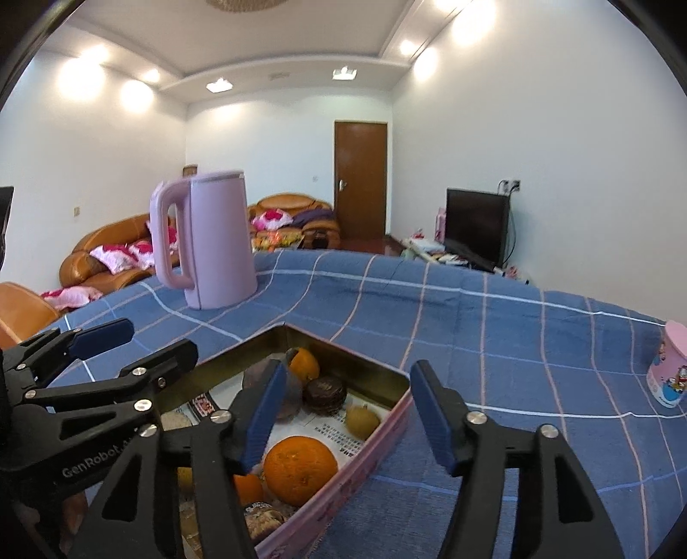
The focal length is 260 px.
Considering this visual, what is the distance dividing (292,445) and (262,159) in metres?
4.432

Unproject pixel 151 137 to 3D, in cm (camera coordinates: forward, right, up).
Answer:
(247.6, -279.4, 227.1)

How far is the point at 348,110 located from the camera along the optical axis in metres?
3.547

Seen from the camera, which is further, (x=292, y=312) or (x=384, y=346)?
(x=292, y=312)

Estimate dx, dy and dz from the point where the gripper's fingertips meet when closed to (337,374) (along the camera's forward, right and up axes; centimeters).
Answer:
(10.6, -0.9, -3.5)

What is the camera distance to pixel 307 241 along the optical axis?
122.66 inches

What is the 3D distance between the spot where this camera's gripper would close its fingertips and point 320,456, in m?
0.059

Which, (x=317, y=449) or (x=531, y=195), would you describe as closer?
(x=317, y=449)

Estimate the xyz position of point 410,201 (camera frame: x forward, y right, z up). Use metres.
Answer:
(3.281, 0.848, 1.249)

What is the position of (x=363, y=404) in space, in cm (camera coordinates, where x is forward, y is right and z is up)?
(21.3, 1.4, -9.3)

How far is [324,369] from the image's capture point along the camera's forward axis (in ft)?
0.806

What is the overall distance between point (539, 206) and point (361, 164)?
3362 millimetres

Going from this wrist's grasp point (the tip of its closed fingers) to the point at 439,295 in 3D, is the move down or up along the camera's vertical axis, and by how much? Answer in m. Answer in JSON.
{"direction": "up", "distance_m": 0.038}

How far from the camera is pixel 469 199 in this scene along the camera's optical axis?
1.604 metres

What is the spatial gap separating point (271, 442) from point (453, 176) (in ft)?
8.135

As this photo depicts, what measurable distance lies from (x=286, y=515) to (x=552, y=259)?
1.507 meters

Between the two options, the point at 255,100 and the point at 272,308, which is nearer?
the point at 272,308

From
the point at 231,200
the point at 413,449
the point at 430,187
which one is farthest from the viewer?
the point at 430,187

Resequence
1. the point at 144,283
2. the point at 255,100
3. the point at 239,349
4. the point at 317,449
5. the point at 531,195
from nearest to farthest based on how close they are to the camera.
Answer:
the point at 317,449, the point at 239,349, the point at 144,283, the point at 531,195, the point at 255,100

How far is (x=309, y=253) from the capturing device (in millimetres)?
458

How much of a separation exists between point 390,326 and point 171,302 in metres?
0.373

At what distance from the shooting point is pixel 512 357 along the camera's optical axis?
0.866ft

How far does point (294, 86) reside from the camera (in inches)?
129.34

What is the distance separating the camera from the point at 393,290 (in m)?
0.369

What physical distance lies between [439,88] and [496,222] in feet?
5.868

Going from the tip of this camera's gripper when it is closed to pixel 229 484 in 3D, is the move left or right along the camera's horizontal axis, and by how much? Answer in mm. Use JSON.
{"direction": "left", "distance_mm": 31}

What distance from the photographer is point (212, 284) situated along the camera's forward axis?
0.376 meters
